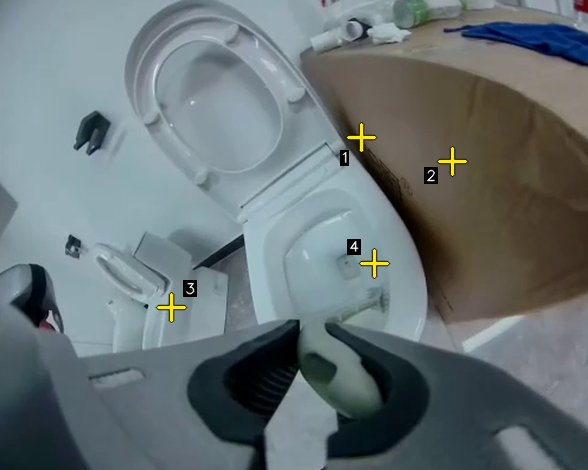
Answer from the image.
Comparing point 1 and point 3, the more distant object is point 3.
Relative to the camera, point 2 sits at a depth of 0.124 m.
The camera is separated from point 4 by 0.476 m.
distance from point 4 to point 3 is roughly 0.970 m
